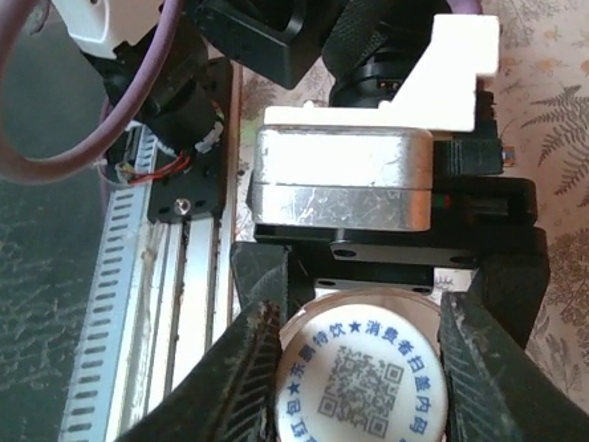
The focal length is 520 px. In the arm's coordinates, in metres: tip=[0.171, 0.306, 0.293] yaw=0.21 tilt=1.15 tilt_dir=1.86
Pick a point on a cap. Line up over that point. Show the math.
Cap: at (365, 398)
Going straight down, the gripper lands at: (357, 321)
Gap right in the picture: about 0.001 m
Gap up in the picture: about -0.014 m
Picture right, in the arm's axes = (cos(yaw), sin(yaw)) = (cos(0.21), sin(0.21)) = (0.978, 0.208)
Picture up, in the arm's axes = (-sin(yaw), cos(yaw)) = (-0.208, 0.978)
Move = gap right * picture right + gap up * picture up = 0.001 * (0.978, 0.208) + (-0.014) * (-0.208, 0.978) = (0.004, -0.013) m
New position = tip + move = (0.171, 0.306) + (0.004, -0.013) = (0.175, 0.293) m
Length of the move = sqrt(0.004^2 + (-0.013)^2) = 0.014 m
Lined up before moving (within 0.02 m)? 0.014 < 0.02, so yes
